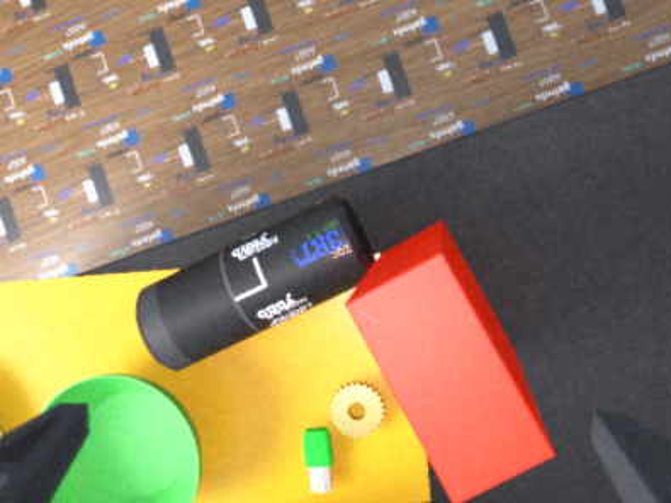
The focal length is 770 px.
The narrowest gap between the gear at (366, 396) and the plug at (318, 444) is 5 millimeters.
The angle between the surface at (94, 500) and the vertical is 38 degrees.
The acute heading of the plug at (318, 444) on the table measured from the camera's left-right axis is 84 degrees.
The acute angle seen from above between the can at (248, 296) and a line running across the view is 26 degrees.
